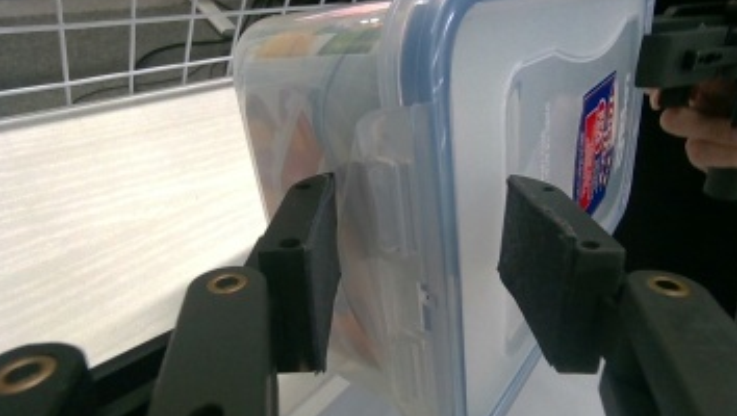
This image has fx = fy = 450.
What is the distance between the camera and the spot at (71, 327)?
31.3 centimetres.
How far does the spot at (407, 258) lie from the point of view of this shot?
11.4 centimetres.
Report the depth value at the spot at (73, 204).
37.2 centimetres.
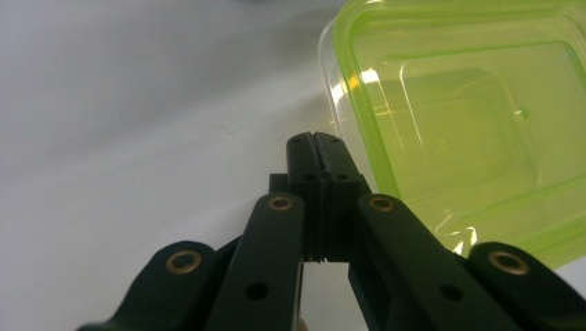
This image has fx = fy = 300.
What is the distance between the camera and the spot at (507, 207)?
17.0 centimetres.
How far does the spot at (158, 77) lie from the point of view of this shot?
12.9 centimetres.
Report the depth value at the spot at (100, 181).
11.4 centimetres.
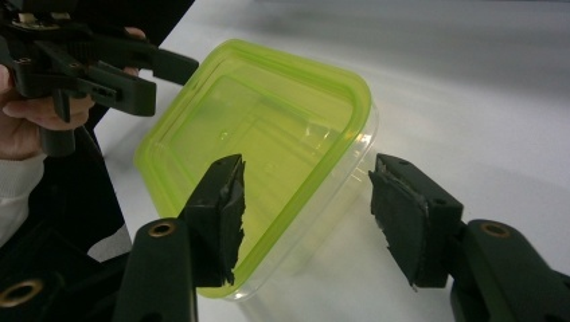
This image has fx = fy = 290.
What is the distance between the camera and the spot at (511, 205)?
11.2 centimetres.
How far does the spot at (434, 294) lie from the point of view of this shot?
11.4 centimetres.
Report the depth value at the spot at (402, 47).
17.7 centimetres.
